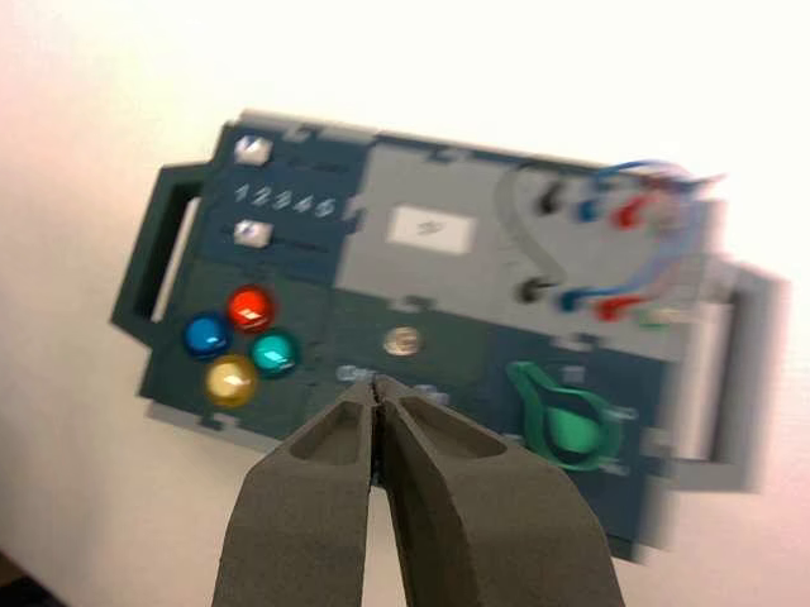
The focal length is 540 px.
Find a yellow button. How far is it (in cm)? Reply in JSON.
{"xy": [229, 380], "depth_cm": 33.5}
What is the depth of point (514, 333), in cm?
31.8
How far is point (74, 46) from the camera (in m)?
0.54
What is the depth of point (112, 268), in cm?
47.5
